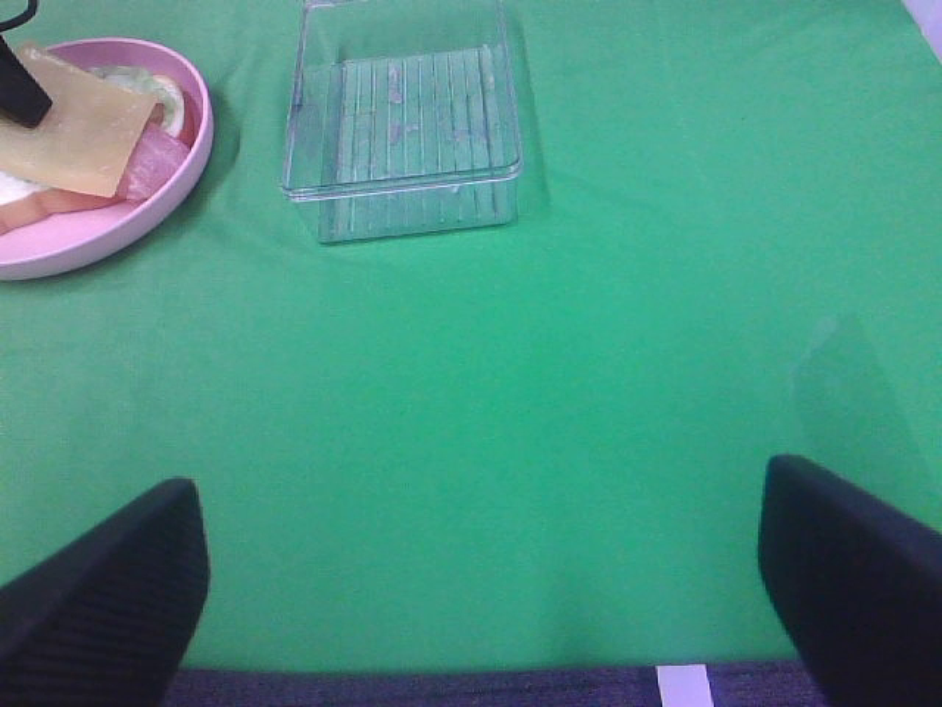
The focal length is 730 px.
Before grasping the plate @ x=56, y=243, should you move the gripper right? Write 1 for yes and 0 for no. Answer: 0
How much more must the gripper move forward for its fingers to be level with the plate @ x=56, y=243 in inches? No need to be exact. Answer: 13
